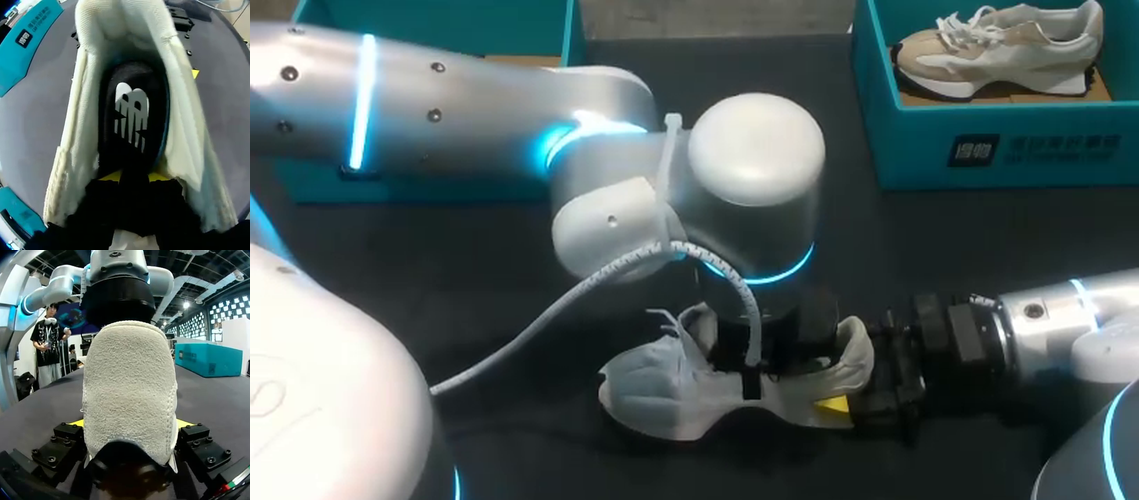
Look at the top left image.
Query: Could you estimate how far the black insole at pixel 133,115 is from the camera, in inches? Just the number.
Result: 3.9
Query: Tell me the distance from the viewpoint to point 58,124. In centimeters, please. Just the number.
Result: 15.3
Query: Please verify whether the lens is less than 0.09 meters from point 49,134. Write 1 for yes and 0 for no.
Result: 0
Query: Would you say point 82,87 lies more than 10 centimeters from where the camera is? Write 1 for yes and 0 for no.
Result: 0
